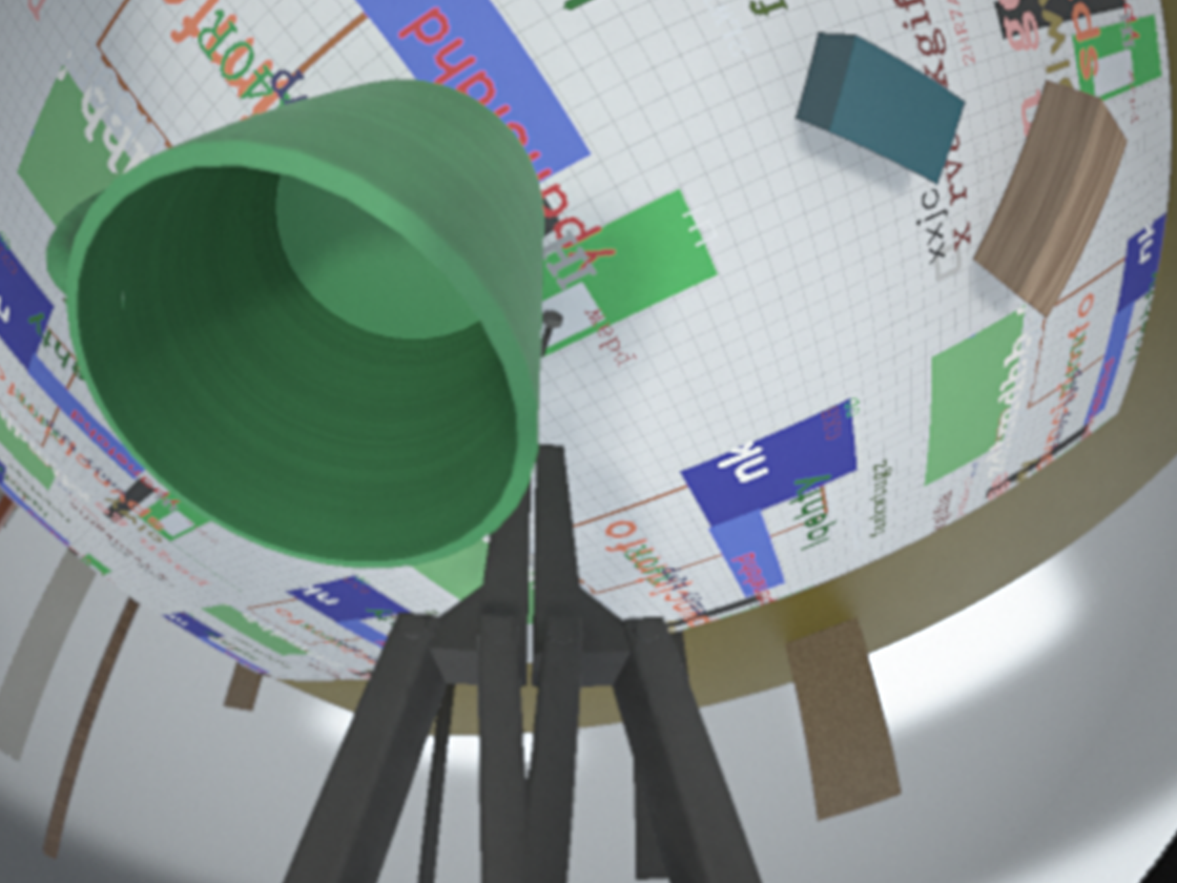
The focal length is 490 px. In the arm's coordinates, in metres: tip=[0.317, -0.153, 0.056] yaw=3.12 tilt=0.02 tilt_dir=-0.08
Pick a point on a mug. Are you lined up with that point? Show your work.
Mug: pixel (322, 322)
Where the gripper would land: (538, 342)
Offset right in the picture ≈ -0.072 m
Offset up in the picture ≈ 0.014 m
Picture right, in the arm's axes = (cos(yaw), sin(yaw)) = (cos(3.12), sin(3.12)) = (-1.000, 0.022)
Picture up, in the arm's axes = (-sin(yaw), cos(yaw)) = (-0.022, -1.000)
Move = offset right × picture right + offset up × picture up = -0.072 × (-1.000, 0.022) + 0.014 × (-0.022, -1.000) = (0.072, -0.016) m
New position = tip + move = (0.317, -0.153) + (0.072, -0.016) = (0.389, -0.169) m
Length of the move = √(0.072² + (-0.016)²) = 0.074 m
Lined up (within 0.02 m)? 0.074 ≥ 0.02, so no
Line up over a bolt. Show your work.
Bolt: pixel (549, 320)
Where the gripper would land: (538, 342)
Offset right in the picture ≈ 0.004 m
Offset up in the picture ≈ 0.013 m
Picture right, in the arm's axes = (cos(yaw), sin(yaw)) = (cos(3.12), sin(3.12)) = (-1.000, 0.022)
Picture up, in the arm's axes = (-sin(yaw), cos(yaw)) = (-0.022, -1.000)
Move = offset right × picture right + offset up × picture up = 0.004 × (-1.000, 0.022) + 0.013 × (-0.022, -1.000) = (-0.004, -0.013) m
New position = tip + move = (0.317, -0.153) + (-0.004, -0.013) = (0.313, -0.166) m
Length of the move = √((-0.004)² + (-0.013)²) = 0.014 m
Lined up before moving (within 0.02 m)? 0.014 < 0.02, so yes
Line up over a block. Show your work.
Block: pixel (879, 104)
Where the gripper would land: (538, 342)
Offset right in the picture ≈ 0.090 m
Offset up in the picture ≈ 0.096 m
Picture right, in the arm's axes = (cos(yaw), sin(yaw)) = (cos(3.12), sin(3.12)) = (-1.000, 0.022)
Picture up, in the arm's axes = (-sin(yaw), cos(yaw)) = (-0.022, -1.000)
Move = offset right × picture right + offset up × picture up = 0.090 × (-1.000, 0.022) + 0.096 × (-0.022, -1.000) = (-0.092, -0.094) m
New position = tip + move = (0.317, -0.153) + (-0.092, -0.094) = (0.225, -0.247) m
Length of the move = √((-0.092)² + (-0.094)²) = 0.132 m
Lined up before moving (within 0.02 m)? 0.132 ≥ 0.02, so no
